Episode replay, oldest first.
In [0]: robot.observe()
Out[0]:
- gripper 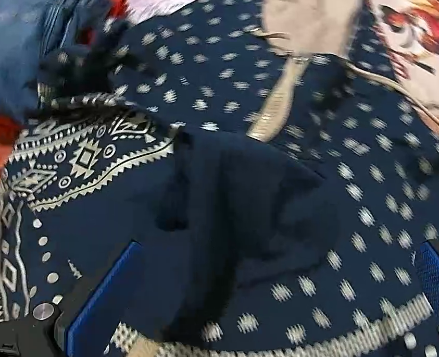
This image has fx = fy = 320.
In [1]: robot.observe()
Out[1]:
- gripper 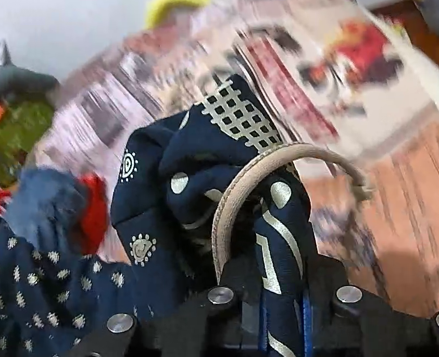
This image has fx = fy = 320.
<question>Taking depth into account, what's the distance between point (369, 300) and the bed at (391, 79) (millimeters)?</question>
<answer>396 millimeters</answer>
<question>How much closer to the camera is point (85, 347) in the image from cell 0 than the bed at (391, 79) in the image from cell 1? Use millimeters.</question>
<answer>302 millimeters</answer>
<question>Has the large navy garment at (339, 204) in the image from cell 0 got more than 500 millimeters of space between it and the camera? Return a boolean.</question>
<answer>false</answer>
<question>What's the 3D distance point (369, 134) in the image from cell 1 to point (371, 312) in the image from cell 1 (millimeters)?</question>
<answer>317 millimeters</answer>
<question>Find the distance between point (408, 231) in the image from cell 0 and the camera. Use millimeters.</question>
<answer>213 millimeters</answer>
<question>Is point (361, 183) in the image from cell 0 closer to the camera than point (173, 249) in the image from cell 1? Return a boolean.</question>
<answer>false</answer>
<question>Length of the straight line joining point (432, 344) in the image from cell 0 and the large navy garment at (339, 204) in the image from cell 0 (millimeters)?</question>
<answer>127 millimeters</answer>
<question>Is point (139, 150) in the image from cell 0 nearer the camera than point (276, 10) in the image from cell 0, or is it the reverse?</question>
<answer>point (139, 150) in the image from cell 0</answer>
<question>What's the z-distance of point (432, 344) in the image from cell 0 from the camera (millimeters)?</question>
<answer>159 millimeters</answer>
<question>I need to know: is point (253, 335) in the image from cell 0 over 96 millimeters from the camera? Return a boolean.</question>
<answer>true</answer>
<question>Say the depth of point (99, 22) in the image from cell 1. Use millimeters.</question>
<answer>1394 millimeters</answer>
